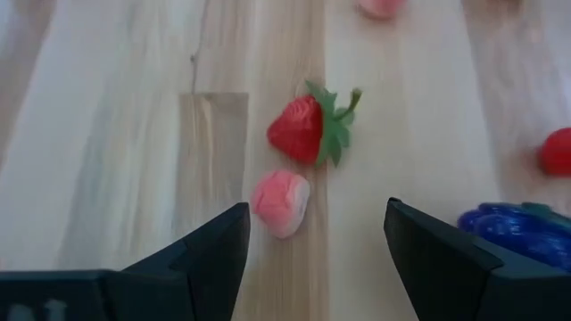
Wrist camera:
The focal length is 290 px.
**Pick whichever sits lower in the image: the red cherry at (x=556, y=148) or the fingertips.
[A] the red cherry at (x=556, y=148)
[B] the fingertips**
B

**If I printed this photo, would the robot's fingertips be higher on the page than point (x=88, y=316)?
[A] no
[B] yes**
B

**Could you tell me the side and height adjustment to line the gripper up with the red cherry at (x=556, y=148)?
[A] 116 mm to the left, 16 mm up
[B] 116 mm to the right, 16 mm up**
B

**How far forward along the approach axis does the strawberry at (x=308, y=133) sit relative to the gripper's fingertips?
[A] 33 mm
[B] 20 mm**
A

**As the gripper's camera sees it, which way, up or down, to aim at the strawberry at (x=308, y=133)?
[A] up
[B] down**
A

